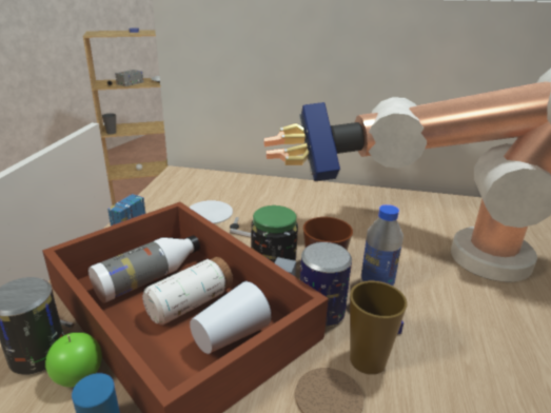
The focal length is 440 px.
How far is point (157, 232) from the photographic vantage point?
0.828m

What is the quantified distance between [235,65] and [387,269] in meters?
0.622

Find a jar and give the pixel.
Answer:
[187,290]

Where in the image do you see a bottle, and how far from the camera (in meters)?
(139, 267), 0.703 meters

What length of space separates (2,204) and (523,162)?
0.974 m

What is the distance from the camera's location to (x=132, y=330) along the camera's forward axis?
0.648 meters

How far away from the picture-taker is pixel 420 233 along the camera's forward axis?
92.1 centimetres

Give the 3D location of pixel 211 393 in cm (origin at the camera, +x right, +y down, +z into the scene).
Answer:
(-7.4, 21.5, 50.6)

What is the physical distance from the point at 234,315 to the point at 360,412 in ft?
0.647

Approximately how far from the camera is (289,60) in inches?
40.39

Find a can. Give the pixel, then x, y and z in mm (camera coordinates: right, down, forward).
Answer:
[25, 322], at (-308, 144, 534)

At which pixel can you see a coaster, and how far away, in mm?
(329, 397), 558 mm

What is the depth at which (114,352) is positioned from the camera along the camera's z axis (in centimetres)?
54.5

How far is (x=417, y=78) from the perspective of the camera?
993mm

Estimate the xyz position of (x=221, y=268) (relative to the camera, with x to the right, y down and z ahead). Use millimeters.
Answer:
(-86, 98, 701)

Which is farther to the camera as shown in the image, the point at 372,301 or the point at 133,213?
the point at 133,213

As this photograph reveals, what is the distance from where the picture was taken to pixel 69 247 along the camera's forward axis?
71.3 cm

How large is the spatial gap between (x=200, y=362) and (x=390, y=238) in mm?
338

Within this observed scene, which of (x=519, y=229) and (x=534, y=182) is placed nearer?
(x=534, y=182)

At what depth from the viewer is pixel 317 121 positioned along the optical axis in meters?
0.835

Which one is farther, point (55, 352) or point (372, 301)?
point (372, 301)
